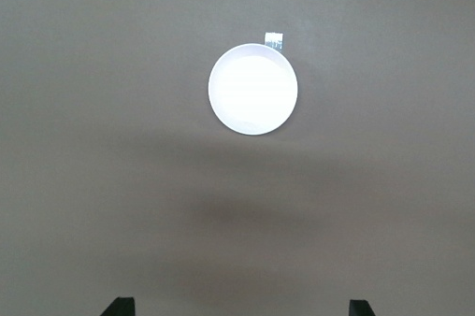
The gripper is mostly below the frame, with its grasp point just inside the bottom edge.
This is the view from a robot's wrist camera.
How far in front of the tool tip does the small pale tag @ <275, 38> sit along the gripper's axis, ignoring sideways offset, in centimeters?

Something like 36.6 cm.

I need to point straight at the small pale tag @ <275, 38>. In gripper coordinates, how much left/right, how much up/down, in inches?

It's 0.9 in to the right and 8.5 in up in the gripper's frame.

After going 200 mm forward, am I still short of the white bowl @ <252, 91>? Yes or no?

Yes.

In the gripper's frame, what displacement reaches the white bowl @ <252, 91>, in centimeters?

The fingertips will meet the white bowl @ <252, 91> after a gripper-frame move of 1.0 cm to the left, 14.3 cm up and 36.9 cm forward.

